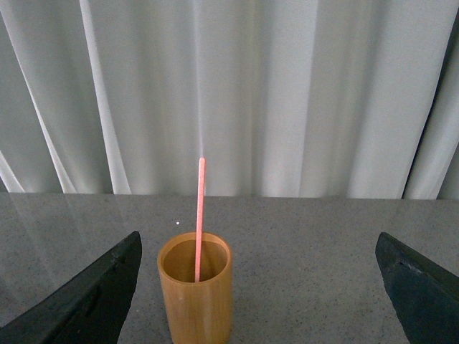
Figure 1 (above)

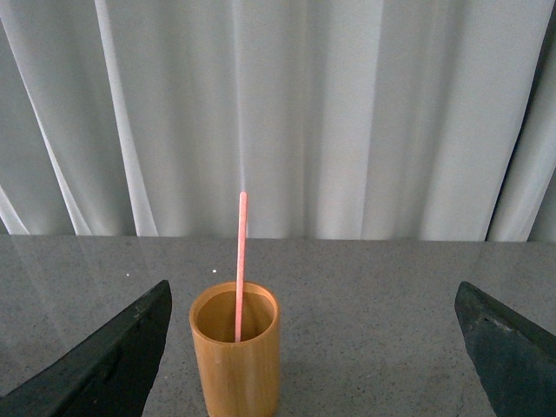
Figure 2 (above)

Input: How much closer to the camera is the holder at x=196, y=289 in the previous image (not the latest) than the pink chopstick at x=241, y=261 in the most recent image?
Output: 2.2 in.
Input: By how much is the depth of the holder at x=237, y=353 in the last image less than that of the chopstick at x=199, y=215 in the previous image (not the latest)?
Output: 2.0 in.
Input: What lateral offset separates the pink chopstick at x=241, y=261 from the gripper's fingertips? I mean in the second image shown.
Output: Left: 1.8 in.
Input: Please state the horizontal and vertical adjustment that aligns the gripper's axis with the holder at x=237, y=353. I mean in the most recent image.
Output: Left: 1.7 in; down: 6.8 in.
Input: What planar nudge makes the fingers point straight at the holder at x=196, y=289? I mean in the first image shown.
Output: Left: 1.6 in; down: 6.7 in.
